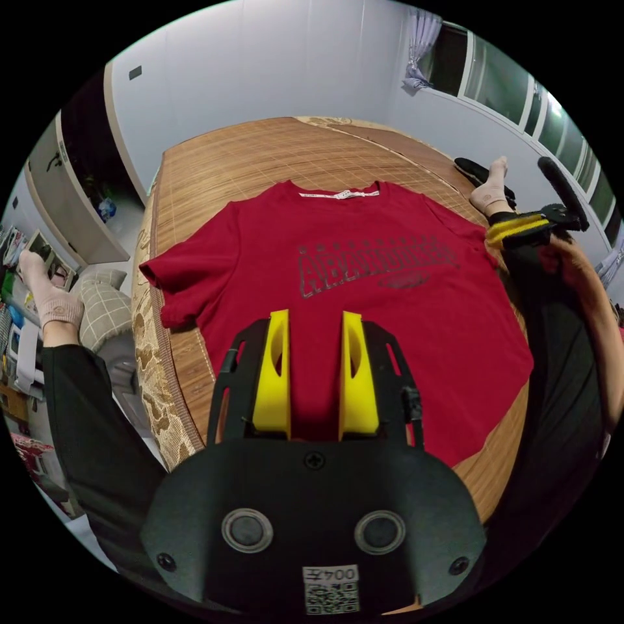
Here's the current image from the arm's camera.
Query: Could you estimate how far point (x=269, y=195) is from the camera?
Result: 0.268 m
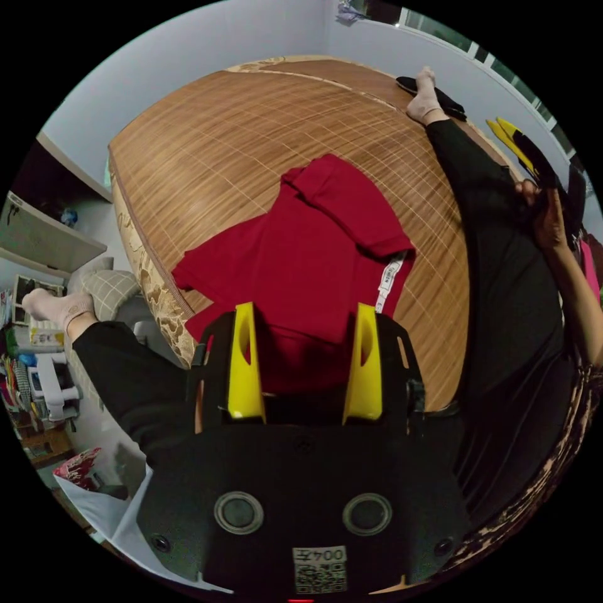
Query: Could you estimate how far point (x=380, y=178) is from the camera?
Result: 0.272 m
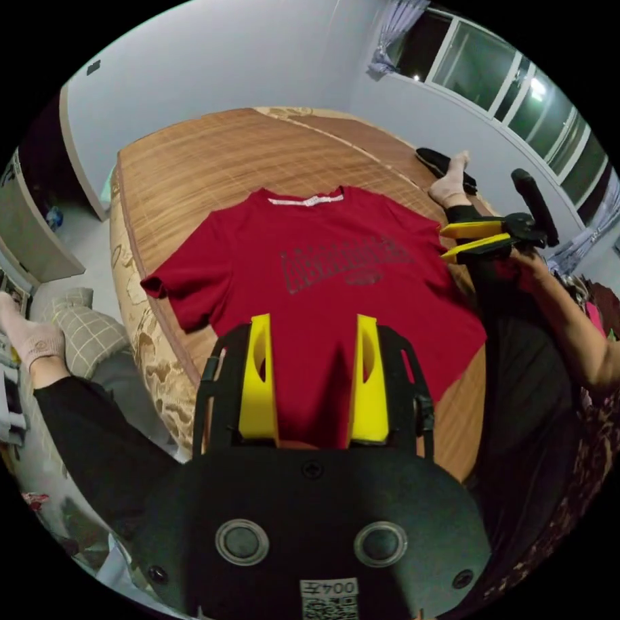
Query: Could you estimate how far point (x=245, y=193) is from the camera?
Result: 0.363 m
